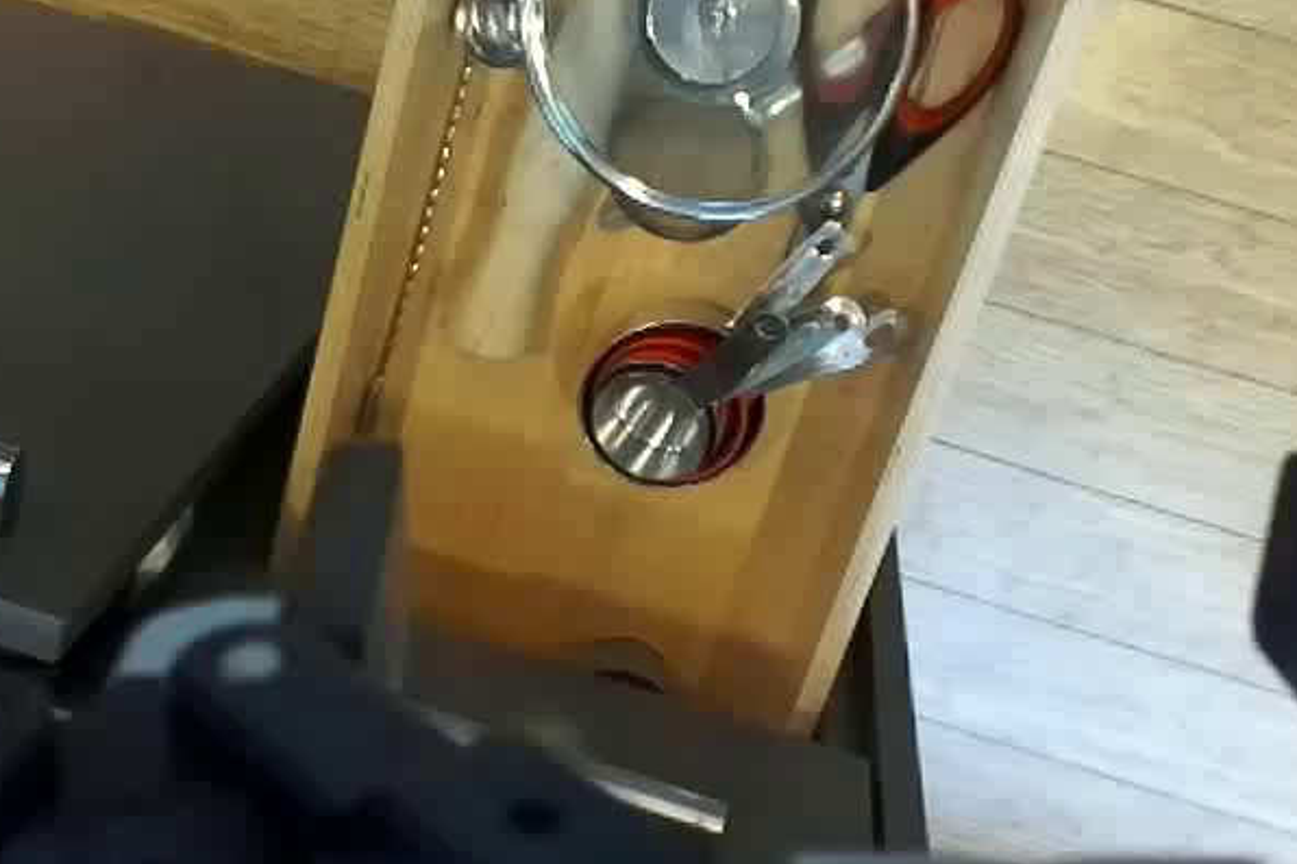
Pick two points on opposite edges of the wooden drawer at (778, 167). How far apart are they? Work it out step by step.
Actual span ≈ 27.2 cm
Edges: (386, 50), (1005, 236)
Apparent span = √((1005 − 386)² + (236 − 50)²) = 646 px
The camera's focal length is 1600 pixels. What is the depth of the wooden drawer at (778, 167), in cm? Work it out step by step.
Distance = focal length × actual span / apparent span = 1600 × 27.2 / 646 = 67.4 cm
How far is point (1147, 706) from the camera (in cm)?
155.2
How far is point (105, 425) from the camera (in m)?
0.703
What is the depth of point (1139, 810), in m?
1.592
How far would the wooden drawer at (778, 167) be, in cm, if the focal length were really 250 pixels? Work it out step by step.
Distance = focal length × actual span / apparent span = 250 × 27.2 / 646 = 10.5 cm
